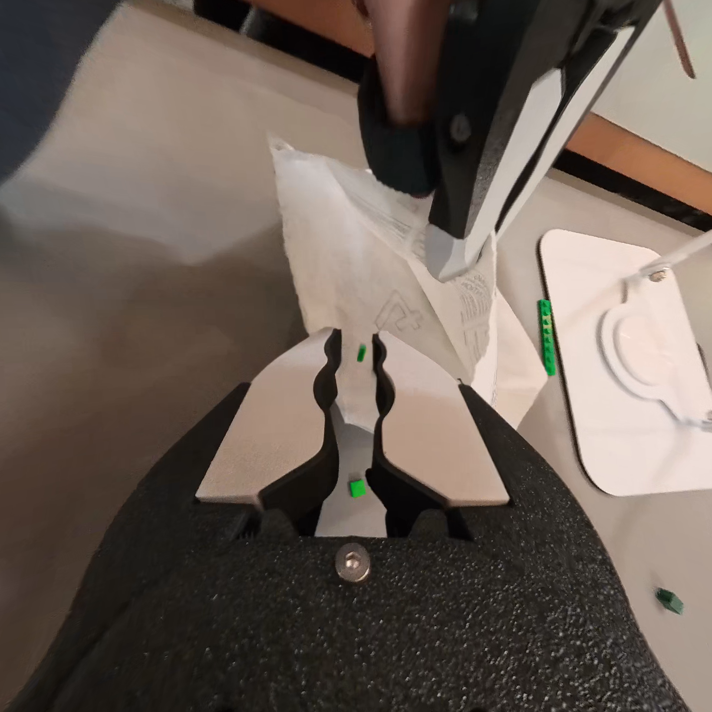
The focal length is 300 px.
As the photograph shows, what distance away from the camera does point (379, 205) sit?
13.1cm

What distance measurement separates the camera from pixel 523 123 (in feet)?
0.23

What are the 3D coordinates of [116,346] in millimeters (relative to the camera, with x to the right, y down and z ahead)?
(-127, -5, 158)

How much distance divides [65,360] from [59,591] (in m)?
0.10

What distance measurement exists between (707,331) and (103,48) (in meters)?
0.57

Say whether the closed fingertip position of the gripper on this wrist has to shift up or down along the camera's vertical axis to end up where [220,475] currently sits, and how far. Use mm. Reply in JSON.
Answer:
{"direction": "down", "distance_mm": 36}

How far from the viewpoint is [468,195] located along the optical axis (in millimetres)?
80

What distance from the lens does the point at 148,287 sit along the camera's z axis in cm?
17.0

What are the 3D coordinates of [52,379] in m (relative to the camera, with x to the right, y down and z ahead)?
(-0.149, 0.011, 0.147)

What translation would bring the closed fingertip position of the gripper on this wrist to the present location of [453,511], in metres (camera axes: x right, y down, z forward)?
(0.020, 0.042, -0.082)

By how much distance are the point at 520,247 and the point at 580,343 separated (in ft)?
0.31

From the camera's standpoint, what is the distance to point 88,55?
0.645 ft

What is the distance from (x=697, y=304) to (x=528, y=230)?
0.21 metres

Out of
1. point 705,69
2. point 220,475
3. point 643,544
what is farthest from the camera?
point 705,69

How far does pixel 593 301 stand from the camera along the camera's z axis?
0.26m

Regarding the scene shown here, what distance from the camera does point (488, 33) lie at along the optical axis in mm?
52

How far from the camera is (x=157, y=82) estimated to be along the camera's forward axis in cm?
20.6

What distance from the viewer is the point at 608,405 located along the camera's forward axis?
0.777ft

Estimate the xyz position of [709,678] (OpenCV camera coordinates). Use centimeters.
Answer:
(23.9, 21.8, 20.2)

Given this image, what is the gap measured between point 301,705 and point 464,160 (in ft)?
0.33

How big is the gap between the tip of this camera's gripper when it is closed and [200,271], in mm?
110

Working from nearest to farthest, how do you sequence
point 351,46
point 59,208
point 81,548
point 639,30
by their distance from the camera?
point 639,30 → point 81,548 → point 59,208 → point 351,46

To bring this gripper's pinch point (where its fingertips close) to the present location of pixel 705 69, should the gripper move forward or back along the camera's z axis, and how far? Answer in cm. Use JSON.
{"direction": "forward", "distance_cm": 21.8}

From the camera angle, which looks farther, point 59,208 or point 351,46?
point 351,46

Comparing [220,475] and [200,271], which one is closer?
[220,475]

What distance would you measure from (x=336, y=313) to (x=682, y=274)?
397 mm
